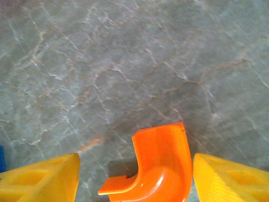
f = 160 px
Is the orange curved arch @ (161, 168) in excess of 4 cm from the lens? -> yes
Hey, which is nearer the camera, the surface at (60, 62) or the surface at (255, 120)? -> Comparing the surface at (60, 62) with the surface at (255, 120), the nearer to the camera is the surface at (255, 120).
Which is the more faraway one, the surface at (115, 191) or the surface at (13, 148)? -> Looking at the surface at (115, 191) and the surface at (13, 148), the one further back is the surface at (13, 148).
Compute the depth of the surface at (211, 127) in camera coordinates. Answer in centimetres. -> In camera coordinates, the surface at (211, 127) has a depth of 10.6 cm.
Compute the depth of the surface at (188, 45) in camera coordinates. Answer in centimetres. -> The distance between the lens and the surface at (188, 45) is 10.7 cm.
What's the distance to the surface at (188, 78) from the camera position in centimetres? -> Measured from the camera, the surface at (188, 78) is 10.8 cm away.
